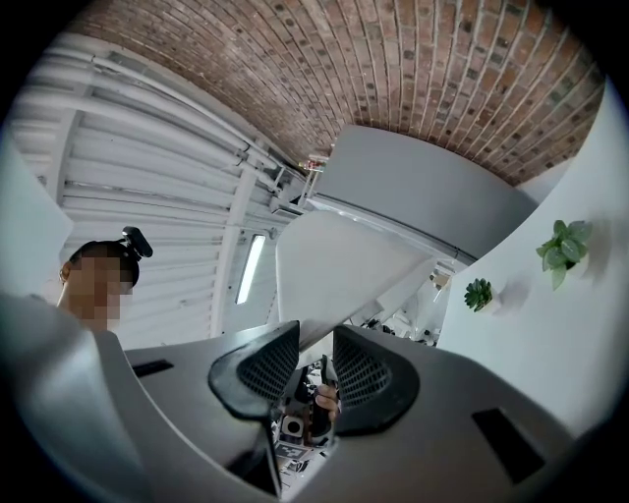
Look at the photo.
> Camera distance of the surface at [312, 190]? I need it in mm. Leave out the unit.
1501
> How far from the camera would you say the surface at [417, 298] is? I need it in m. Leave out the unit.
2.346
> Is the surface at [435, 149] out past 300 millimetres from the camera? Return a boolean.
true
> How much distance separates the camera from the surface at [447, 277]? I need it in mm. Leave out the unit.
1274
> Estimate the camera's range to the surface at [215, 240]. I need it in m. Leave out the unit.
1.889
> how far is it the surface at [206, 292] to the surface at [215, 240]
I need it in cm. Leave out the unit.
91.1
